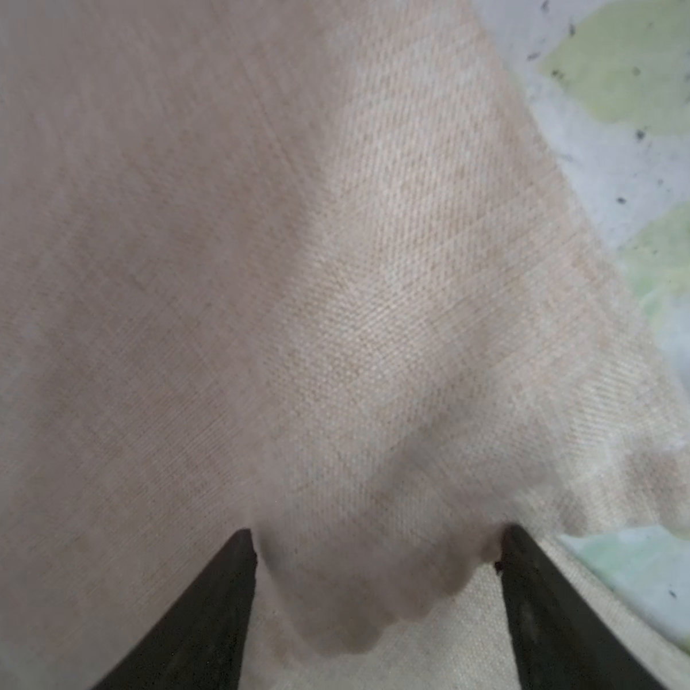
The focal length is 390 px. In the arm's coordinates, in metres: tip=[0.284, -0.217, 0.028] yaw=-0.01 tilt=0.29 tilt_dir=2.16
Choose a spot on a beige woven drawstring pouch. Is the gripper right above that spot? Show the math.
Beige woven drawstring pouch: pixel (232, 281)
Spot straight below the gripper: (391, 517)
Gap right in the picture ≈ -0.041 m
Gap up in the picture ≈ 0.061 m
Picture right, in the arm's axes = (cos(yaw), sin(yaw)) = (cos(-0.01), sin(-0.01)) = (1.000, -0.010)
Picture up, in the arm's axes = (-sin(yaw), cos(yaw)) = (0.010, 1.000)
Move = gap right * picture right + gap up * picture up = -0.041 * (1.000, -0.010) + 0.061 * (0.010, 1.000) = (-0.040, 0.061) m
Goal = tip + move = (0.284, -0.217) + (-0.040, 0.061) = (0.244, -0.156) m
Distance to move = sqrt((-0.040)^2 + 0.061^2) = 0.073 m
Lined up (within 0.02 m)? 0.073 >= 0.02, so no
